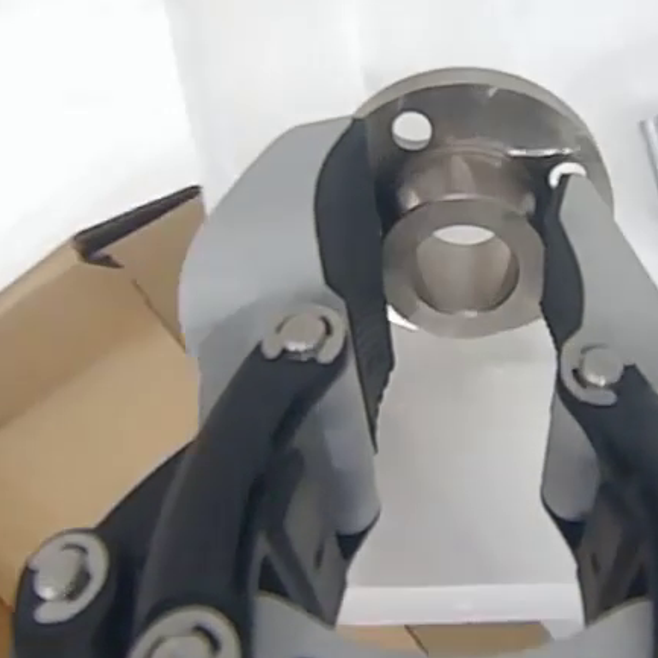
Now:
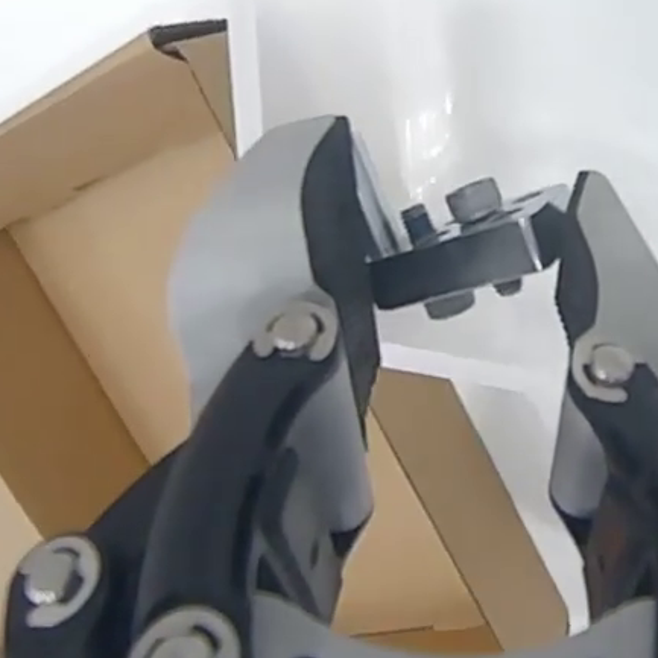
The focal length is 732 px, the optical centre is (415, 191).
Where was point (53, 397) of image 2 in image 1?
out of view
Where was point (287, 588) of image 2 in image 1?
on the gripper
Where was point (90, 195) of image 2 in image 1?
[10, 426]
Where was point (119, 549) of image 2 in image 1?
on the gripper
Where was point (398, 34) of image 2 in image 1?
hidden
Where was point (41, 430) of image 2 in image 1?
out of view
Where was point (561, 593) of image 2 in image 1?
out of view
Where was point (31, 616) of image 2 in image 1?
on the gripper
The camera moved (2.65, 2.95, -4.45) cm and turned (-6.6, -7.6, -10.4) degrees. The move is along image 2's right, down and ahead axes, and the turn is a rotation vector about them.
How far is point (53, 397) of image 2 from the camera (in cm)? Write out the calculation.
In image 1: out of view, so can't triangulate
Depth ≈ 37.5 cm
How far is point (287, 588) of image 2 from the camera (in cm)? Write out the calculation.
In image 1: it moves with the camera, so can't triangulate
Depth ≈ 8.0 cm
